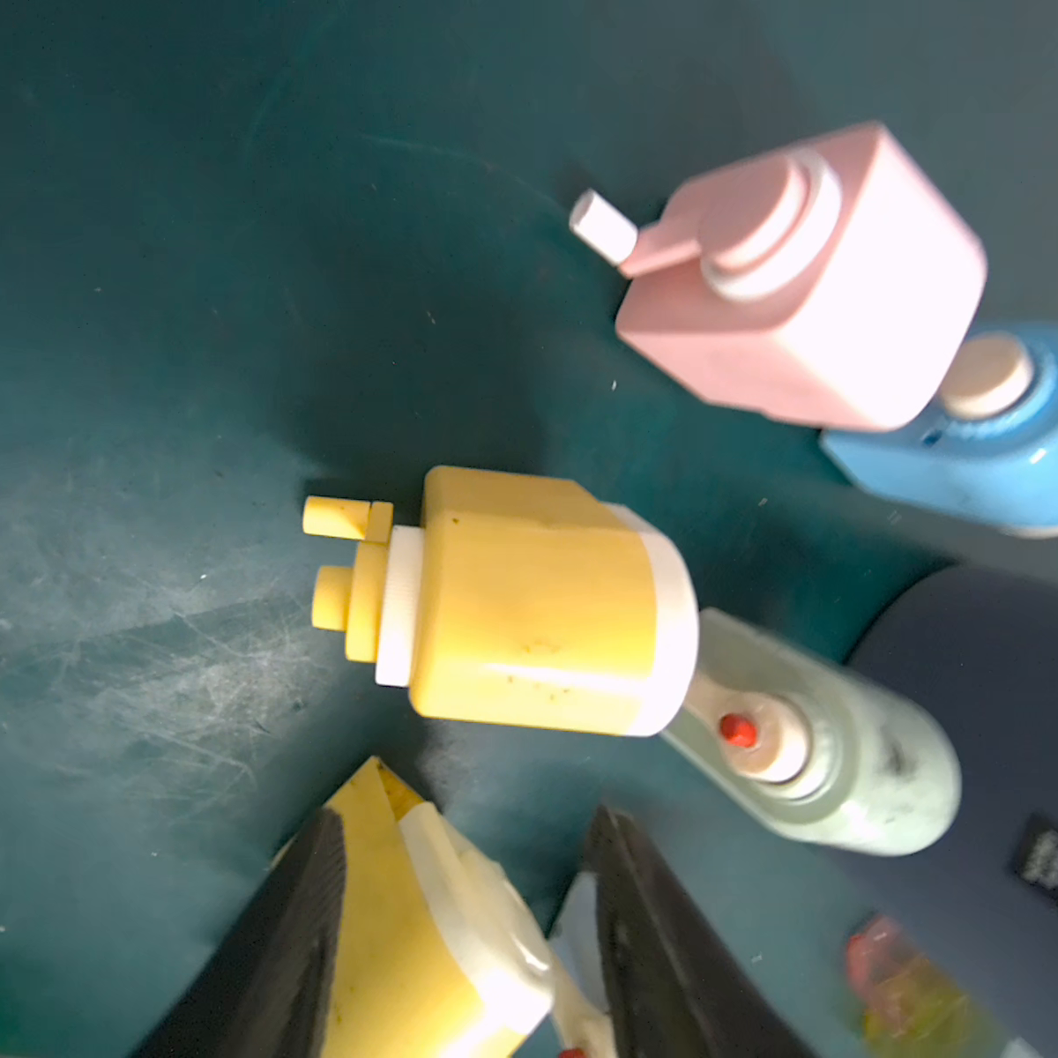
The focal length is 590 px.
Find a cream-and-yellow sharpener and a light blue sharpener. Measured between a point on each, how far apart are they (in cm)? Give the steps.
Cream-and-yellow sharpener: pixel (521, 611), depth ≈ 12.3 cm
Light blue sharpener: pixel (1016, 453), depth ≈ 20.2 cm
Gap across the image ≈ 18.0 cm
Depth gap = 20.2 − 12.3 = 7.9 cm
Total distance = √(gap across the image² + depth gap²) = √(18.0² + 7.9²) = 19.7 cm
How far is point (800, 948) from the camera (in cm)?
36.7
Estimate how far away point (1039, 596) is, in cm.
28.4
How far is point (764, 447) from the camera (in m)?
0.26
